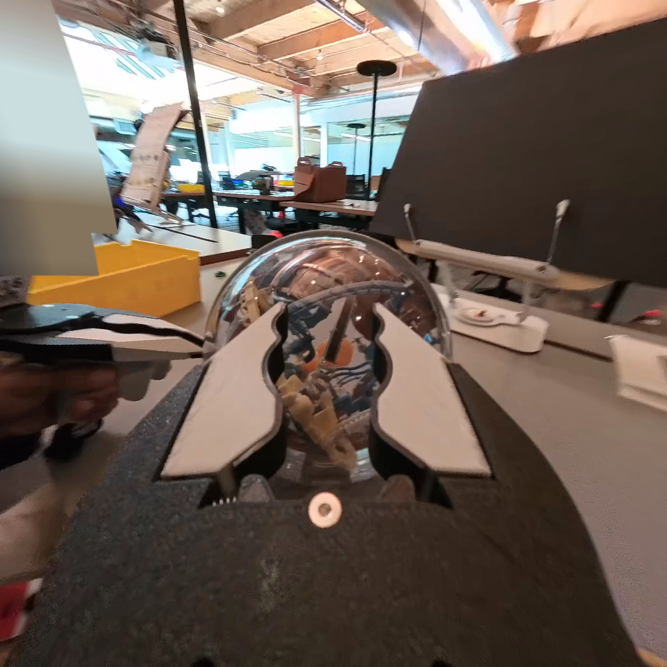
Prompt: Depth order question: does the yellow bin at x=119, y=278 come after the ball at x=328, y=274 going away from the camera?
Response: Yes

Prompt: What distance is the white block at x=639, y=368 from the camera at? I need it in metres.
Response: Approx. 0.415 m

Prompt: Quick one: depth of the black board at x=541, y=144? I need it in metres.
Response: Approx. 0.388 m

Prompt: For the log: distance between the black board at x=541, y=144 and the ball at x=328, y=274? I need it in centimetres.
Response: Approx. 42.4 cm

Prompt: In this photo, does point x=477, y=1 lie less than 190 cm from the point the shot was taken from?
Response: No

